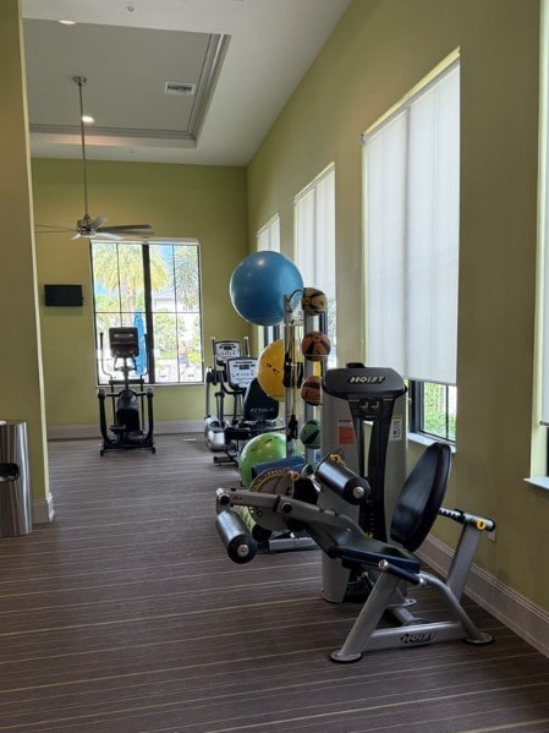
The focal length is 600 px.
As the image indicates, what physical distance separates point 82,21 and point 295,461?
3962mm

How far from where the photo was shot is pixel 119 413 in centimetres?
807

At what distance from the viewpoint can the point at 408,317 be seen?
12.9ft

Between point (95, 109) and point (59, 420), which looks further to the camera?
point (59, 420)

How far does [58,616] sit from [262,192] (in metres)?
6.57

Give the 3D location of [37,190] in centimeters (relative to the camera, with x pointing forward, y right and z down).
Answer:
(892, -341, -252)

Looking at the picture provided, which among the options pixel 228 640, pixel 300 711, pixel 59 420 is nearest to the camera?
pixel 300 711

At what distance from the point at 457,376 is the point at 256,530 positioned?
1.51 metres

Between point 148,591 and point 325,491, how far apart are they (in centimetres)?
123

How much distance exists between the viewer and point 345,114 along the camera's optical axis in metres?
4.99

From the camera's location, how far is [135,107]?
747 centimetres

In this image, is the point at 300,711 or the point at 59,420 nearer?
the point at 300,711

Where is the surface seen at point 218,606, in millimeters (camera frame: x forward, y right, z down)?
(3190, -306, 1305)

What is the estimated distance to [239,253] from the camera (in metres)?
9.61

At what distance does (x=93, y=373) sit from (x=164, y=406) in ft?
3.80

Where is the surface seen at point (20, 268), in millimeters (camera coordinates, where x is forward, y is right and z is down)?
(4743, -1959, -746)

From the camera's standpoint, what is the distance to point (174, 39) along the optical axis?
5.77m

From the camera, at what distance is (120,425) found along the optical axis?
8.08m

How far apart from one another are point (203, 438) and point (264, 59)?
16.6 ft

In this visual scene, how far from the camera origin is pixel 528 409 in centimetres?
267

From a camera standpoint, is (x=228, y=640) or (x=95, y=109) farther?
(x=95, y=109)

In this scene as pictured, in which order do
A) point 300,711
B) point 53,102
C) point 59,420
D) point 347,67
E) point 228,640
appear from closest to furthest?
1. point 300,711
2. point 228,640
3. point 347,67
4. point 53,102
5. point 59,420

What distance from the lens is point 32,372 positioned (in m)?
4.80
